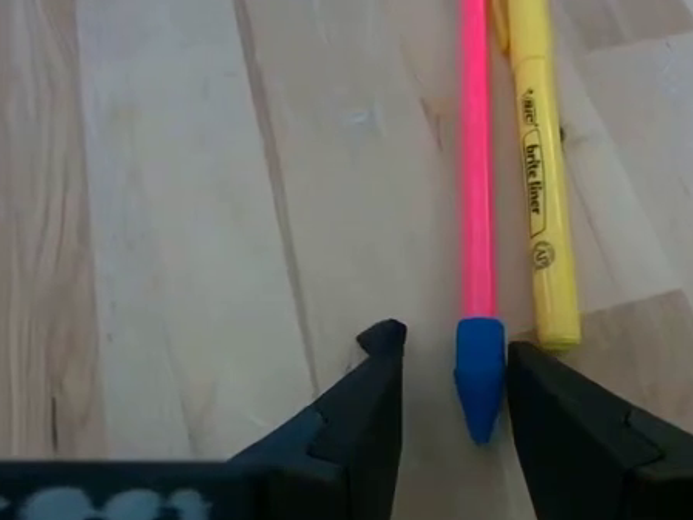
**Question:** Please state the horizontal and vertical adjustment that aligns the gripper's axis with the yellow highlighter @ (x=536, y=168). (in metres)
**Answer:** Right 0.020m, up 0.040m.

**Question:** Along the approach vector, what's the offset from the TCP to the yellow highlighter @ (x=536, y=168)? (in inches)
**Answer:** 1.0in.

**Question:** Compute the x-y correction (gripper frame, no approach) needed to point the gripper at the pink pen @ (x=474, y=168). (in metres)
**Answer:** Right 0.005m, up 0.039m.

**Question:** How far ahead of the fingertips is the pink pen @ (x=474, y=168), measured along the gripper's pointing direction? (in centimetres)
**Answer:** 2.9cm.

